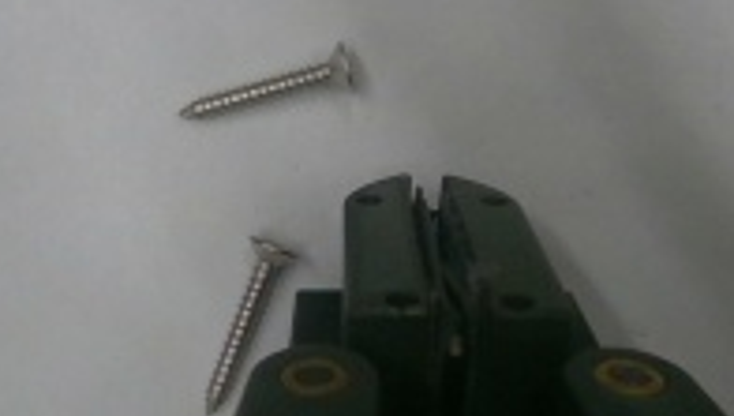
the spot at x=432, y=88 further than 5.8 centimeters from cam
Yes.
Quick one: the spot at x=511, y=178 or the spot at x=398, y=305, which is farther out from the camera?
The spot at x=511, y=178.
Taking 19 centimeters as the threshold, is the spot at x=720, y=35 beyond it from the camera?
No.
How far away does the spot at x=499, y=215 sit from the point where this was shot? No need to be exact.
9 centimeters.
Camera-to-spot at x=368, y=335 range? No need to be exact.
8 centimeters.
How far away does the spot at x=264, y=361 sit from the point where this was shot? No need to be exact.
7 centimeters.
